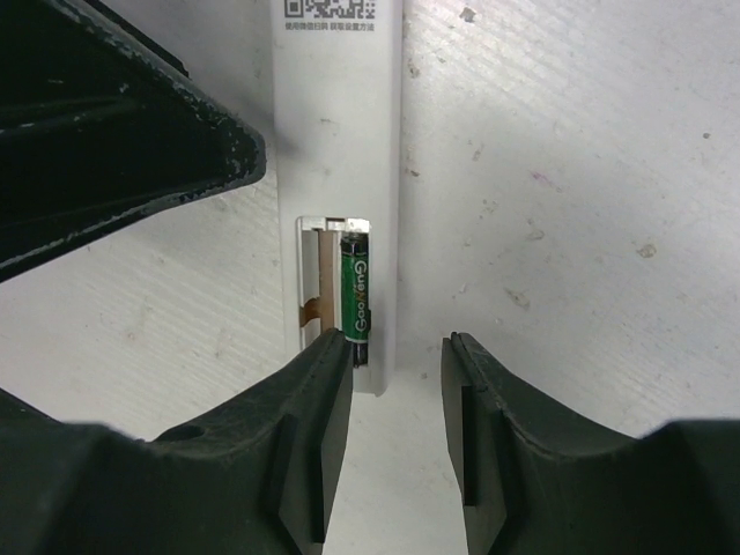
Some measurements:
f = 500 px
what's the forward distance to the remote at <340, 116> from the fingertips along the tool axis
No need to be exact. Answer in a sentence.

The gripper's remaining advance to be level with the remote at <340, 116> is 5 cm.

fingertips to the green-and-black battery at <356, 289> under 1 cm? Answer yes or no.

No.

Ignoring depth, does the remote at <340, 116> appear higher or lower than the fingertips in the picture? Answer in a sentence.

In the picture, the remote at <340, 116> appears higher than the fingertips.

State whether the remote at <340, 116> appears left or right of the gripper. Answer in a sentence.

For alignment with the remote at <340, 116>, the direction of travel is left.

